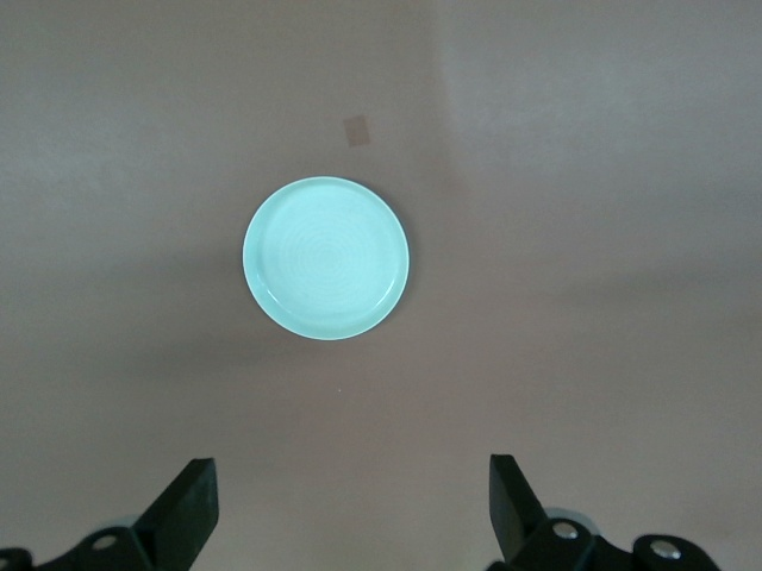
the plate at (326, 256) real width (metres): 0.187
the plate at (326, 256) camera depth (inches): 20.7
